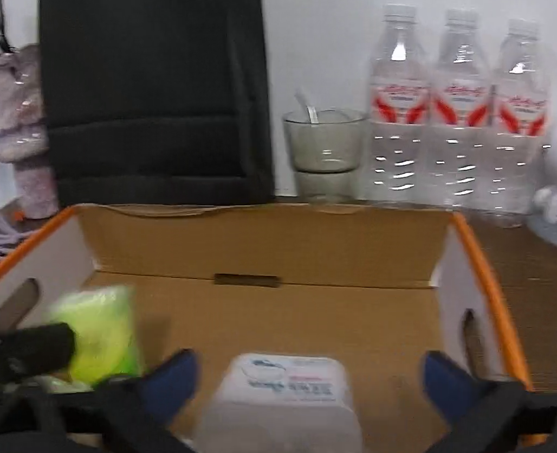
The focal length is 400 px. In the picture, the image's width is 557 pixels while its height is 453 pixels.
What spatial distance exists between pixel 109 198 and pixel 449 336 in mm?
375

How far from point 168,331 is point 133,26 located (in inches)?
11.41

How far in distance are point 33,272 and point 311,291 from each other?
0.757ft

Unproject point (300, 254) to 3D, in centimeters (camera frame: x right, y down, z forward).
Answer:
(1.7, 2.2, 31.6)

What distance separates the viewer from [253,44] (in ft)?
1.225

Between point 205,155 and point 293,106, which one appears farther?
point 293,106

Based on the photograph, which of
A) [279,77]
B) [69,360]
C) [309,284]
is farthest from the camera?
[279,77]

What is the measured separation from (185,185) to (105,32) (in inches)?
7.40

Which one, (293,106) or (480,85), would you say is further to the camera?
(293,106)

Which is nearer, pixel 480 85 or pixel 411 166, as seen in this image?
pixel 480 85

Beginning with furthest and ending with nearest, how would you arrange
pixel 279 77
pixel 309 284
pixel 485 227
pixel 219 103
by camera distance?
pixel 279 77, pixel 485 227, pixel 219 103, pixel 309 284

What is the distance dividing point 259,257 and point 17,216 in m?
0.421

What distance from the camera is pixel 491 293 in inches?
7.48

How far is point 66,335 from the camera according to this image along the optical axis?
0.476 feet

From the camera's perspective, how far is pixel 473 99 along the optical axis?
0.345 metres

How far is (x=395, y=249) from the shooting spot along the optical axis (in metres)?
0.297

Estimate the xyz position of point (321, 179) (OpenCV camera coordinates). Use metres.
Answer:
(0.044, -0.049, 0.417)

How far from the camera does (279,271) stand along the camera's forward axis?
0.327 m

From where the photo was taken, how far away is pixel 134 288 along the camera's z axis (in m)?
0.340

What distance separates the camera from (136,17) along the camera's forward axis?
34.3 cm

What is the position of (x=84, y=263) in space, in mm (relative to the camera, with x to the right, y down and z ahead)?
(-182, 31, 344)

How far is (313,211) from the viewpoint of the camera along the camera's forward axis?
11.71 inches

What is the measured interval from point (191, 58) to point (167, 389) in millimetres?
312
